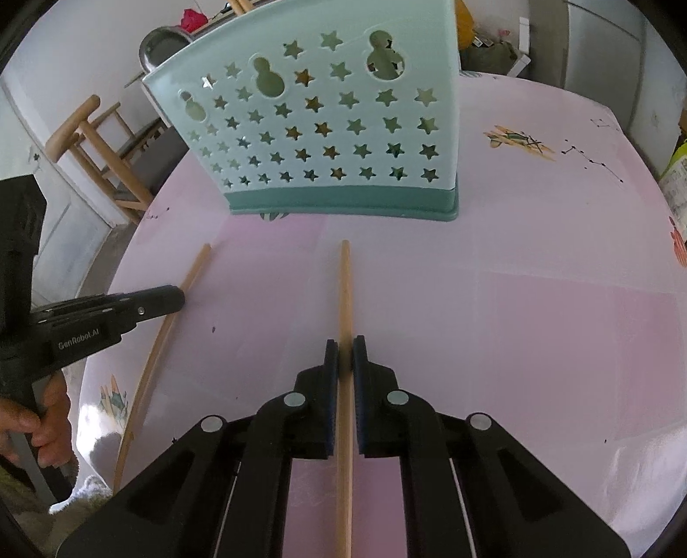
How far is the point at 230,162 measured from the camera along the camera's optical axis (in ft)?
0.548

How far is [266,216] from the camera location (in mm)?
204

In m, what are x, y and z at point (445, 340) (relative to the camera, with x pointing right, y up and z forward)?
(0.051, -0.031, 0.126)

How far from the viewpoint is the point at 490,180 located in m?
0.171

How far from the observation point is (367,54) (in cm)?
8.5

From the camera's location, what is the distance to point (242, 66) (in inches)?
3.83

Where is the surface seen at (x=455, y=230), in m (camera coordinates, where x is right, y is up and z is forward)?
(0.070, 0.030, 0.157)

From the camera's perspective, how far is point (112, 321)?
4.30 inches

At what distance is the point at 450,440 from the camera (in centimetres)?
6.4

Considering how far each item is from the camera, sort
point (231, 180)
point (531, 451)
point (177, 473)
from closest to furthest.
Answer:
1. point (177, 473)
2. point (531, 451)
3. point (231, 180)

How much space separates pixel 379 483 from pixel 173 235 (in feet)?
0.883

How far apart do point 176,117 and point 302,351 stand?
0.174 m

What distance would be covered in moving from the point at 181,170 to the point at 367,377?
0.386 m

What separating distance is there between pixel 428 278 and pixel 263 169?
0.128 m

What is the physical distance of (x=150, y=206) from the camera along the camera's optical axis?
0.288 metres

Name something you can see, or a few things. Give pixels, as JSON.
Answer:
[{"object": "metal bowl", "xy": [160, 46]}, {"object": "bare wooden stool", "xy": [101, 154]}]

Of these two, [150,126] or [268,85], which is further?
[150,126]

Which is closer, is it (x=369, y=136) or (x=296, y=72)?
(x=296, y=72)
